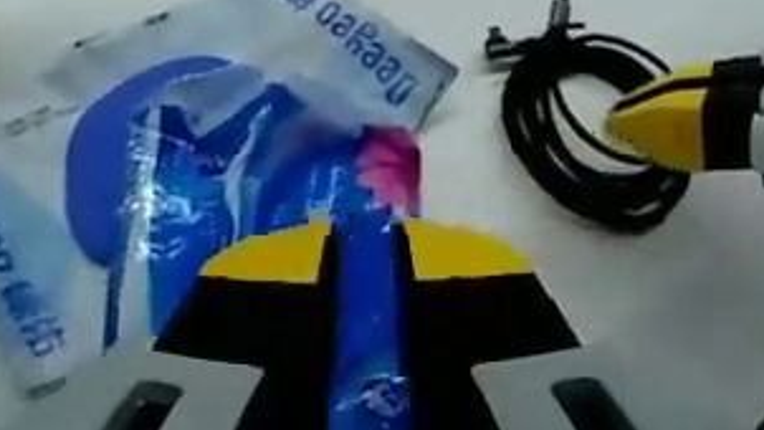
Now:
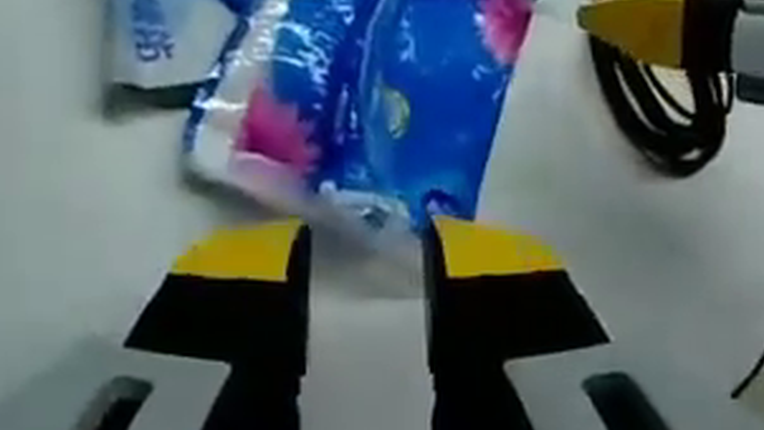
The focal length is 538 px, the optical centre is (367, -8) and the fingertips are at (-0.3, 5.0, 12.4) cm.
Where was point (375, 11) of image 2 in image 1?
[234, 234]
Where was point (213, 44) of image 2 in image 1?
[97, 308]
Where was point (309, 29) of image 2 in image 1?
[180, 263]
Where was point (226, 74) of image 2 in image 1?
[117, 334]
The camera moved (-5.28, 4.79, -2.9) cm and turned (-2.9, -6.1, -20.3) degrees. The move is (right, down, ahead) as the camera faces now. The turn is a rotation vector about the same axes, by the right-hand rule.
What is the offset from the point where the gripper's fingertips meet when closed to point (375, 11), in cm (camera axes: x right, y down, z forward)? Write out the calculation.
Match in image 1: (234, 234)
Lens distortion: too large to triangulate
Depth: about 19.3 cm
Right of the camera = (x - centre x) * depth / focal length = (375 - 367) * 19.3 / 538 = 0.3 cm
Down from the camera = (y - centre y) * depth / focal length = (11 - (-8)) * 19.3 / 538 = 0.7 cm
Offset = (right, down, depth) - fingertips = (0.3, 0.7, 19.3) - (-0.3, 5.0, 12.4) = (0.6, -4.3, 6.9) cm
Would the fingertips close on that exact spot? no
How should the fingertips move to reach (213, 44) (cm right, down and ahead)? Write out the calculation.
Match in image 1: (97, 308)
Lens distortion: too large to triangulate
Depth: about 19.0 cm
Right of the camera: about -5.6 cm
Down from the camera: about 1.9 cm
Offset = (right, down, depth) - fingertips = (-5.6, 1.9, 19.0) - (-0.3, 5.0, 12.4) = (-5.3, -3.1, 6.6) cm
Would the fingertips close on that exact spot? no
